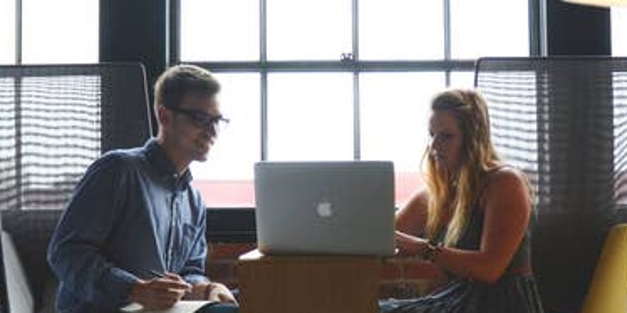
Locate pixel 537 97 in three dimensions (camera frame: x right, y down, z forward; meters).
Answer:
(0.68, -0.18, 2.86)

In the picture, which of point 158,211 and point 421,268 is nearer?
point 158,211

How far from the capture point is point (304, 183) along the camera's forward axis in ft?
7.04

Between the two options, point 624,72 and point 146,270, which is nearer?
point 146,270

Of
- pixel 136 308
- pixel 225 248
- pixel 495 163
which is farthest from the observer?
pixel 225 248

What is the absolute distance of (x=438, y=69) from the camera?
3.35m

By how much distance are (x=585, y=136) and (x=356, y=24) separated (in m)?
0.95

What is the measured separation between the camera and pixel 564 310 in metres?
2.83

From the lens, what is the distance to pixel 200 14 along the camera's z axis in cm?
342

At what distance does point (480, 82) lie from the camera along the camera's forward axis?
9.59ft

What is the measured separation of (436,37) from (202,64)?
85cm

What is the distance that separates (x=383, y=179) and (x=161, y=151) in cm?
65

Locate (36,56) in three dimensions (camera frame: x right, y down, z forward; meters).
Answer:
(-1.01, -0.37, 3.44)

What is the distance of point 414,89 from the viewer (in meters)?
3.37

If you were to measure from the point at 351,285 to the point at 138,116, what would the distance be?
3.58 ft

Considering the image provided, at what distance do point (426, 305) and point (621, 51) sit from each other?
4.61ft

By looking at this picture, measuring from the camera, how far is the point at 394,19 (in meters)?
3.39

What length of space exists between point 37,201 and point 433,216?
118 cm

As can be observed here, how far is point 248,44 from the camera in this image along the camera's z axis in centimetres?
340

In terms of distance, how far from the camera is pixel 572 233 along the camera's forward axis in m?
2.82

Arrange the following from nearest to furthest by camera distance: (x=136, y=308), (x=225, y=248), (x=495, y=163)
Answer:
(x=136, y=308)
(x=495, y=163)
(x=225, y=248)

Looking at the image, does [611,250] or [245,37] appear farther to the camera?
[245,37]

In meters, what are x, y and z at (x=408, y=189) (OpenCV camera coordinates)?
(0.39, 0.14, 3.89)
